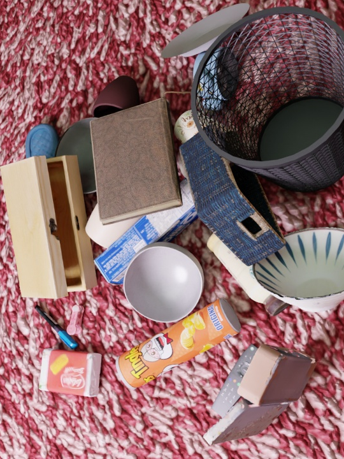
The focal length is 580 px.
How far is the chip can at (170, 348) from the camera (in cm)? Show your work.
Edge pixels: (118, 377), (235, 312)
Actual span parallel to the image plane ≈ 22.1 cm
Apparent span = √((235 − 118)² + (377 − 312)²) = 134 px
Distance = focal length × actual span ÷ apparent span = 580 × 22.1 ÷ 134 = 95.7 cm
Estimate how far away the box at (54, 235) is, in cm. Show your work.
Edge pixels: (36, 156), (60, 298)
Actual span parallel to the image plane ≈ 26.1 cm
Apparent span = √((60 − 36)² + (298 − 156)²) = 144 px
Distance = focal length × actual span ÷ apparent span = 580 × 26.1 ÷ 144 = 105.1 cm
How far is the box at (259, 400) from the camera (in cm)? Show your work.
Edge pixels: (266, 344), (211, 444)
Actual span parallel to the image plane ≈ 15.9 cm
Apparent span = √((266 − 211)² + (444 − 344)²) = 114 px
Distance = focal length × actual span ÷ apparent span = 580 × 15.9 ÷ 114 = 80.9 cm
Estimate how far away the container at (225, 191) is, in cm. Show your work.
Edge pixels: (197, 133), (255, 263)
Actual span parallel to the image plane ≈ 21.8 cm
Apparent span = √((255 − 197)² + (263 − 133)²) = 142 px
Distance = focal length × actual span ÷ apparent span = 580 × 21.8 ÷ 142 = 89.0 cm
